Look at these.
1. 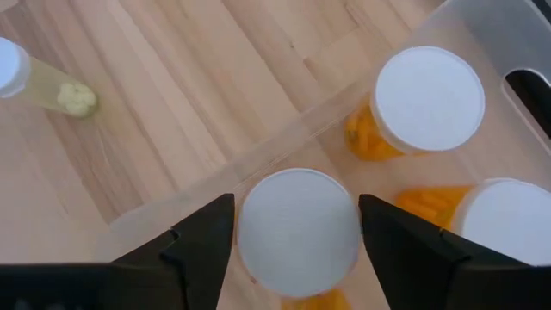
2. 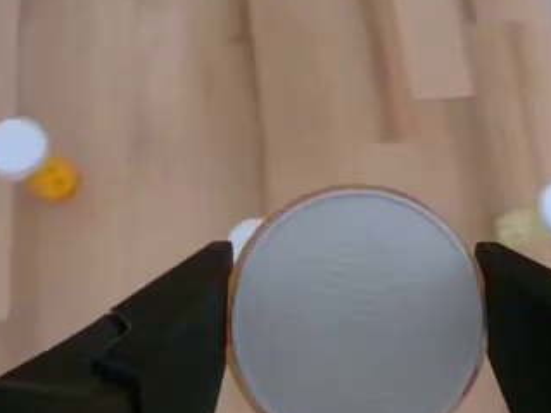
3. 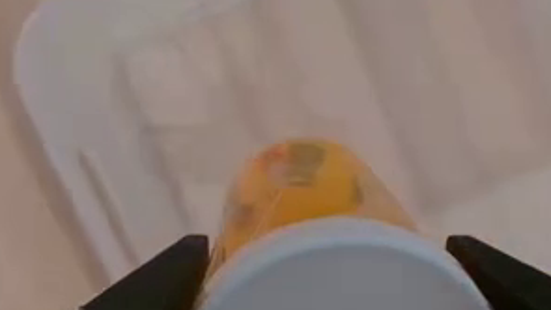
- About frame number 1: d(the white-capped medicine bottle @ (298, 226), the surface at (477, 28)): 20cm
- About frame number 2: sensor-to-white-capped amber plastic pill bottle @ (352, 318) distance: 10cm
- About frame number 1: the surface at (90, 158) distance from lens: 19cm
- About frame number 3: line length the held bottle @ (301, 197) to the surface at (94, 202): 17cm
